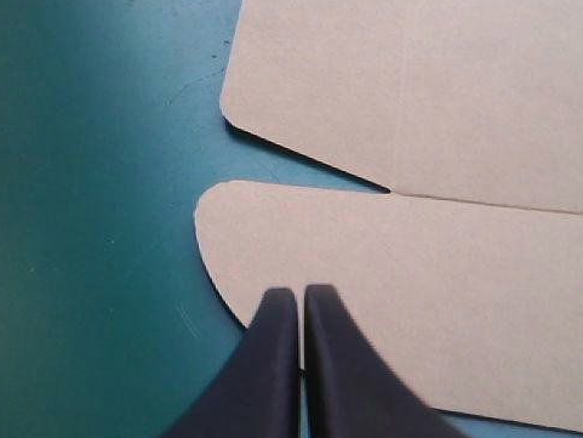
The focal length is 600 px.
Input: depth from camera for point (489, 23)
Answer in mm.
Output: 353 millimetres.
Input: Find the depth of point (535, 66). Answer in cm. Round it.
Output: 33 centimetres.
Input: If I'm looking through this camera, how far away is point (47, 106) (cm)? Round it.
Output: 34 centimetres.
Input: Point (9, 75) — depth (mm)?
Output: 360 millimetres.
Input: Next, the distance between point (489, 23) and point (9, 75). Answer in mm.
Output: 290 millimetres.
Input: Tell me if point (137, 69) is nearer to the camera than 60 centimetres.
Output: Yes.
